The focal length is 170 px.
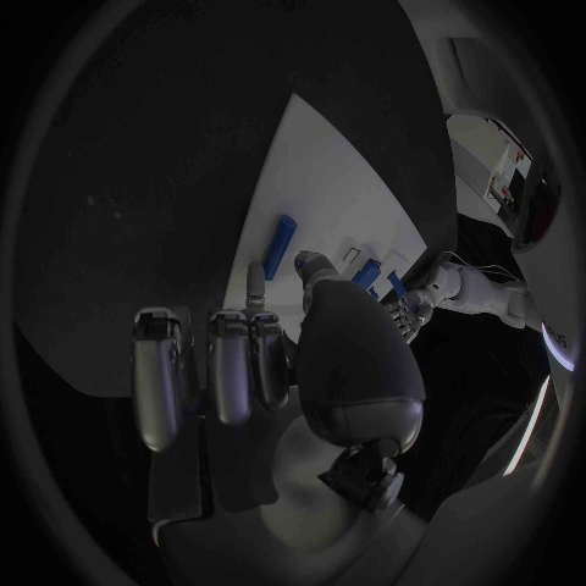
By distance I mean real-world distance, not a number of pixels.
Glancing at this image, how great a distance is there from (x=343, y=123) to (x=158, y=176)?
0.421 feet

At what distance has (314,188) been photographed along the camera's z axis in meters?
0.120

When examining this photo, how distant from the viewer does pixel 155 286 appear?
12.4 cm

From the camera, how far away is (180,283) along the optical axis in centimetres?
13.5

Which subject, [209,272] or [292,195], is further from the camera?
[209,272]

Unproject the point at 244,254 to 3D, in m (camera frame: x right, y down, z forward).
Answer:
(-0.039, -0.027, 0.140)

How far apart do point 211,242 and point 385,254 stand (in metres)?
0.235

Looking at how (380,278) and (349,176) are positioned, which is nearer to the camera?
(349,176)

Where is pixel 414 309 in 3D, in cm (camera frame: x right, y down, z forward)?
(31.7, 3.3, 34.5)

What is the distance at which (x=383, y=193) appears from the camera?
0.476 ft

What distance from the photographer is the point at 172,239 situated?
0.106 meters

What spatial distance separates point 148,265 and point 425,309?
506 millimetres

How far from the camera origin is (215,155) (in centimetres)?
8.2

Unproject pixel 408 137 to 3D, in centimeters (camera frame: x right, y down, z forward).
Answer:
(11.6, -12.2, 10.7)

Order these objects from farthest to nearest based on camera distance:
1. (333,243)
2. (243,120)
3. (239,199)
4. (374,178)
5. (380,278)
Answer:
(380,278), (333,243), (374,178), (239,199), (243,120)

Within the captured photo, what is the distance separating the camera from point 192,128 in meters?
0.066

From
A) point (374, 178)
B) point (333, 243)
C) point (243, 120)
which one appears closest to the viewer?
point (243, 120)

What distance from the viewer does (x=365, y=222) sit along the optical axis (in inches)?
6.50

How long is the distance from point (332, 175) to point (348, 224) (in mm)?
53

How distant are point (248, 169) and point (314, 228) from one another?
0.075 m

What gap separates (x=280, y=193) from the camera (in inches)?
4.46

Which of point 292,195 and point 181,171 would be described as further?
point 292,195

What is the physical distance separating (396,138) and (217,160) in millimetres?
152
